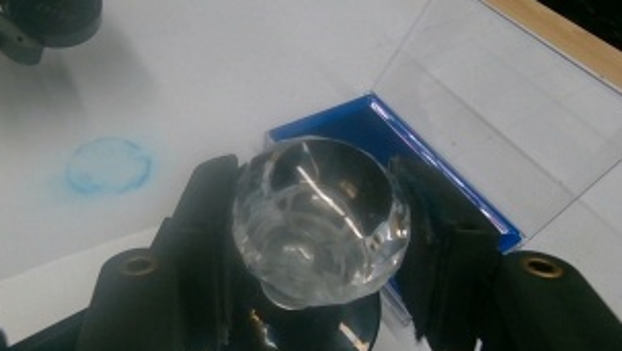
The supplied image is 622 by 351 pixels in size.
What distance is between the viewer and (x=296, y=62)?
349mm

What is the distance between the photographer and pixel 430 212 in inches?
3.35

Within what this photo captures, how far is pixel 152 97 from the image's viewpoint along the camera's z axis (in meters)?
0.300

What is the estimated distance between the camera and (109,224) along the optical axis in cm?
23.3

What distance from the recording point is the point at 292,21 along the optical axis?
38.4 cm

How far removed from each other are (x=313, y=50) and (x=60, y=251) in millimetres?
239

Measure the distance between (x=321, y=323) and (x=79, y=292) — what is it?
156 mm

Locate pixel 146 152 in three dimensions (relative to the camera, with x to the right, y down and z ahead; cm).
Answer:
(-10.1, -1.4, 26.8)

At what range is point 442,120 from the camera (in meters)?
0.330

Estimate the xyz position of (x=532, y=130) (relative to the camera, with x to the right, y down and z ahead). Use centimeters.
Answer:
(12.2, -2.5, 25.6)

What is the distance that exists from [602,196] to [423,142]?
0.416ft

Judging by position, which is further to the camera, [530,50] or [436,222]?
[530,50]

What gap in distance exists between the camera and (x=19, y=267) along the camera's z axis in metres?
0.209

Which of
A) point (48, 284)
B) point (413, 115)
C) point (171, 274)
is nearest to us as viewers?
point (171, 274)

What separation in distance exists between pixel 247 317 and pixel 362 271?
32 millimetres

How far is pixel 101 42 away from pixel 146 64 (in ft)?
0.145

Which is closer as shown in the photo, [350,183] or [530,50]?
[350,183]

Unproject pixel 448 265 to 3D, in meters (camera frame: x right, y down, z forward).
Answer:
(0.023, 0.015, 0.078)

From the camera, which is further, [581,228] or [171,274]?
[581,228]

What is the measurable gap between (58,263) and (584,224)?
0.305 m

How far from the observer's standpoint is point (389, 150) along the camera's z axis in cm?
28.2

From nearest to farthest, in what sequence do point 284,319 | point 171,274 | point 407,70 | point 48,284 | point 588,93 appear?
1. point 171,274
2. point 284,319
3. point 48,284
4. point 588,93
5. point 407,70

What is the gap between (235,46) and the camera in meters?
0.349
